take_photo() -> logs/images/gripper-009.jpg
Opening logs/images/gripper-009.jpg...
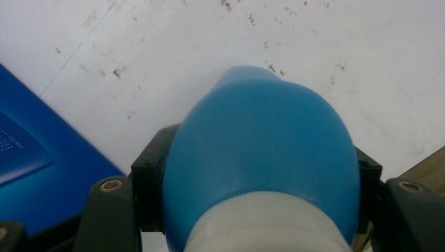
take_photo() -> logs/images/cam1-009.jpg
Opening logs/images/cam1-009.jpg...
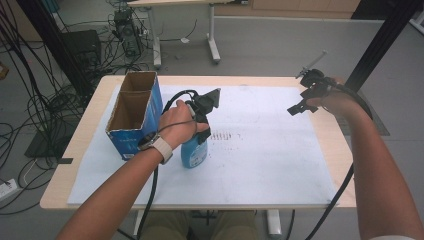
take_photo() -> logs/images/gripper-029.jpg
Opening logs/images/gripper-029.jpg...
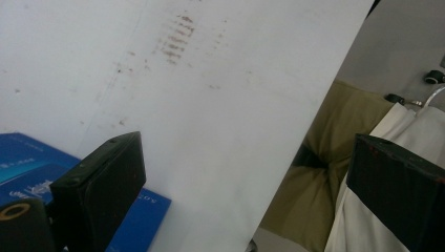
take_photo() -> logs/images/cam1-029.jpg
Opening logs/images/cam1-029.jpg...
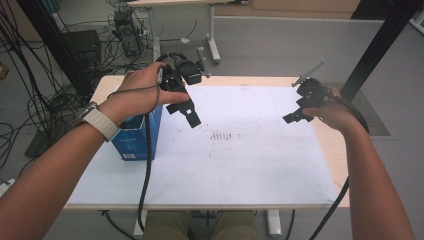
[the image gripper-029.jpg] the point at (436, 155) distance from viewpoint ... 37 centimeters.
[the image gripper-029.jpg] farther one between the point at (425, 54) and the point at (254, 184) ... The point at (425, 54).
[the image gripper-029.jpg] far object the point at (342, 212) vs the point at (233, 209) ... The point at (342, 212).
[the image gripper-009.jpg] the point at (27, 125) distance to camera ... 19 centimeters.
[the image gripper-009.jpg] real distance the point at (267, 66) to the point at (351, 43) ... 7 centimeters.
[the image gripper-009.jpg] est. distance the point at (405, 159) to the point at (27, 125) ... 33 centimeters.
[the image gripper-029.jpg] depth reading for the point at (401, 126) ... 41 centimeters.
